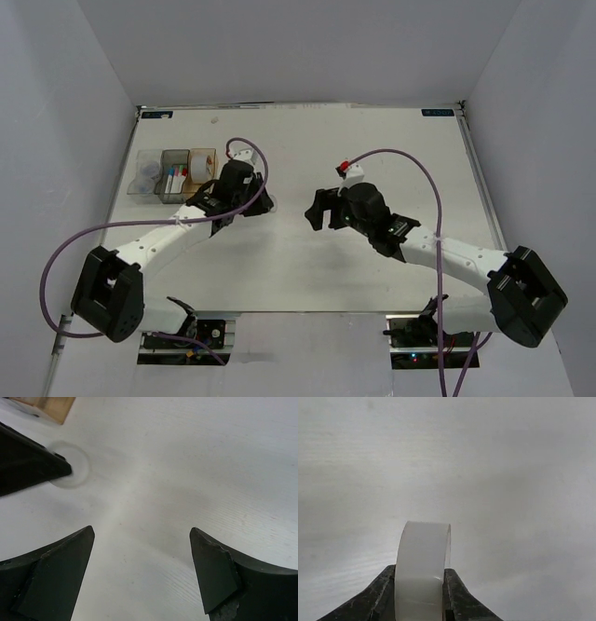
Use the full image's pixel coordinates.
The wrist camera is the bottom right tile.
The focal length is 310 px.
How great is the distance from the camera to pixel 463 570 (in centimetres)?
27.5

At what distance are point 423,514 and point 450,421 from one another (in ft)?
0.259

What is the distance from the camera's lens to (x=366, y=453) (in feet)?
0.766

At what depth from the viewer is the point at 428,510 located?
0.844 feet

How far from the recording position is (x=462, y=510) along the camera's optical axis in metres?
0.271

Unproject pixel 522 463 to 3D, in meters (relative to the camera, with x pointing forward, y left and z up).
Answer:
(0.296, -0.069, 0.041)

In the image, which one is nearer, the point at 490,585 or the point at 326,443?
the point at 326,443

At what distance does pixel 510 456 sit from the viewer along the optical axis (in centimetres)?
29.0

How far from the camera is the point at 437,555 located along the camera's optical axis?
137mm

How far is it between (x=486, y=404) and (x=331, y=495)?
0.149 metres

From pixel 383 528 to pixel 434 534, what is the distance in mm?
104

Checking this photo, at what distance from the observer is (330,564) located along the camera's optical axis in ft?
0.739

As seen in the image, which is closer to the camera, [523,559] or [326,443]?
[326,443]

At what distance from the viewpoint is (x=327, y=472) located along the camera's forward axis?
222 millimetres

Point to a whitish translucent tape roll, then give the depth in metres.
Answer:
(422, 554), 0.137 metres

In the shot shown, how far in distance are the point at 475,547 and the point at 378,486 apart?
0.101m

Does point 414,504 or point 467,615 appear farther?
point 414,504

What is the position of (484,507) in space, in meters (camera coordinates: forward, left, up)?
(0.280, -0.033, 0.001)
